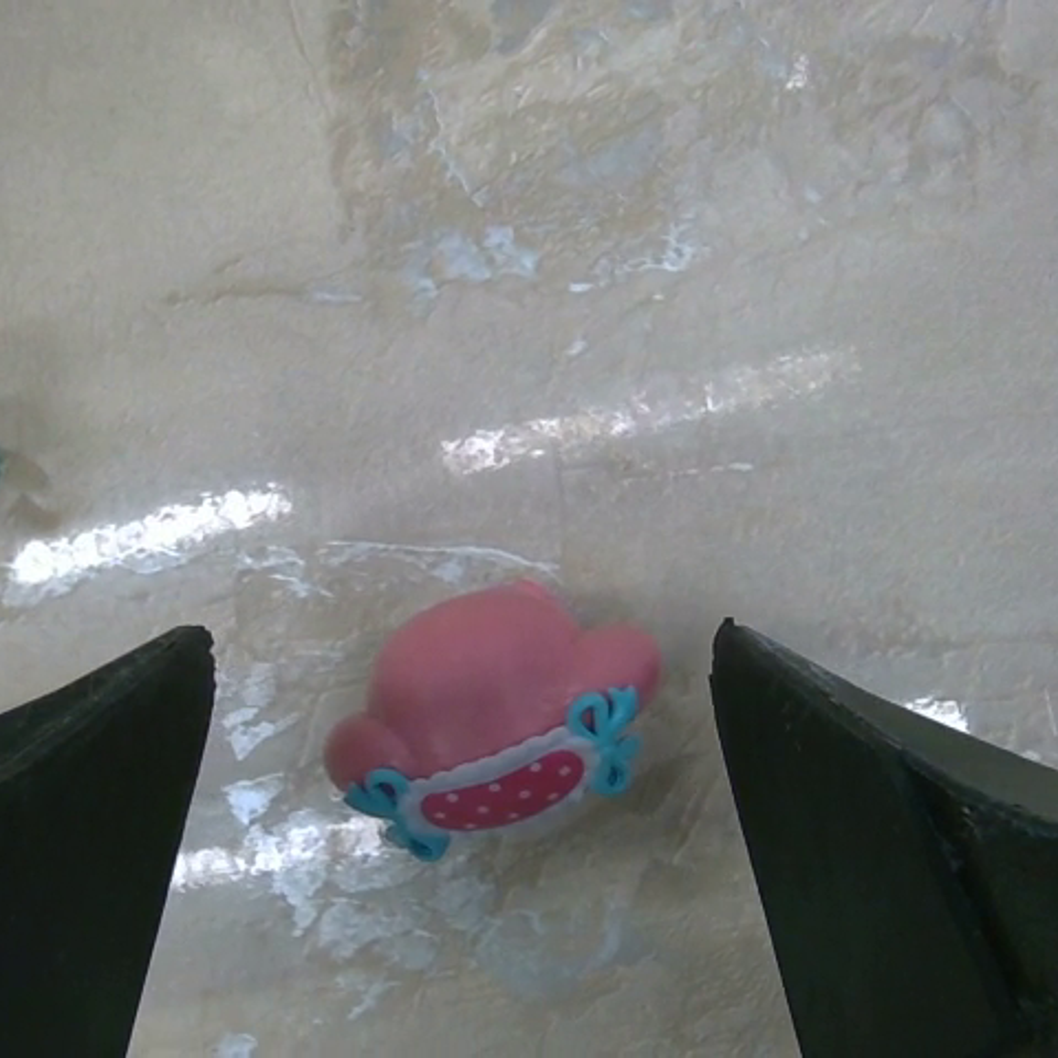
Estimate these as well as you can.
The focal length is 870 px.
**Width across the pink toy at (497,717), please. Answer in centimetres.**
3.6 centimetres.

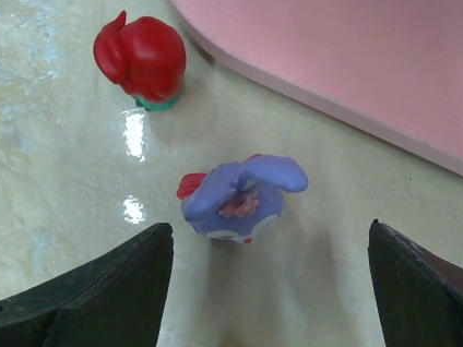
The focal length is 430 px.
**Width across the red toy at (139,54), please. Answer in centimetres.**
3.9 centimetres.

